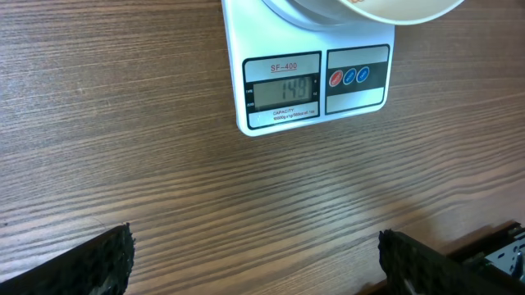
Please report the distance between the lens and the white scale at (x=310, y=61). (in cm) The white scale at (x=310, y=61) sits about 21 cm away.
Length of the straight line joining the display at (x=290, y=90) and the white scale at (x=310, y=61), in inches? Roughly 1 in.
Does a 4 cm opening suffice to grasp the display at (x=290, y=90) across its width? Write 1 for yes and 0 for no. 1
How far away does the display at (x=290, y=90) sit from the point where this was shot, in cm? 22 cm or so.
